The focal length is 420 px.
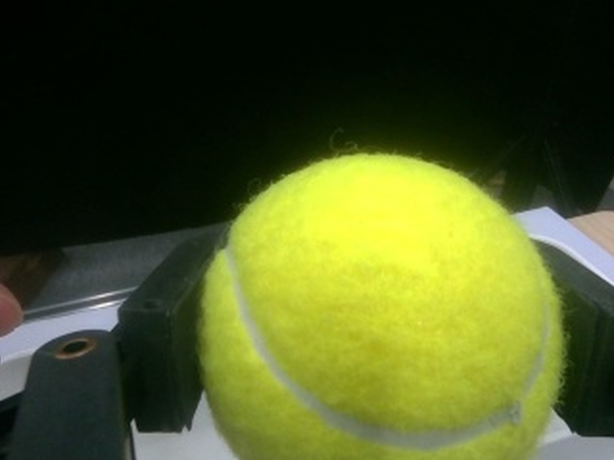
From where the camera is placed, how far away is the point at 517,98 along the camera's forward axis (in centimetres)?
112.9

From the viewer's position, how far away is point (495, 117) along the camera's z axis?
1.149 m

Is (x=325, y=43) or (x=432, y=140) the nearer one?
(x=325, y=43)

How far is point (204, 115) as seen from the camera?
2.877ft

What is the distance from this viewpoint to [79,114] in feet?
2.669

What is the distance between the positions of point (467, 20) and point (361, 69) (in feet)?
0.915

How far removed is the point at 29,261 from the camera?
107.2 centimetres

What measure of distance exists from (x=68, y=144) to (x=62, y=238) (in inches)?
10.00

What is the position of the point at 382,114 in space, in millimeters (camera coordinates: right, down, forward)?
(186, -283, 1010)

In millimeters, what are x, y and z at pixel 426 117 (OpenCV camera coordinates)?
(311, -290, 1065)

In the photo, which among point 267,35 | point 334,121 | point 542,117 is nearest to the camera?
point 267,35

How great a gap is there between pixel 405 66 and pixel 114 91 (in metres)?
0.623

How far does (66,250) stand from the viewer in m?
1.237

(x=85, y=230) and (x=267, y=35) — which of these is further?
(x=85, y=230)

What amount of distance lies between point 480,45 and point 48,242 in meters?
1.125

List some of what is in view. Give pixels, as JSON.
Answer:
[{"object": "ball", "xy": [382, 317]}]

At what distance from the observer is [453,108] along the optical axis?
1.076 meters

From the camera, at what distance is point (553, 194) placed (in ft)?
4.234
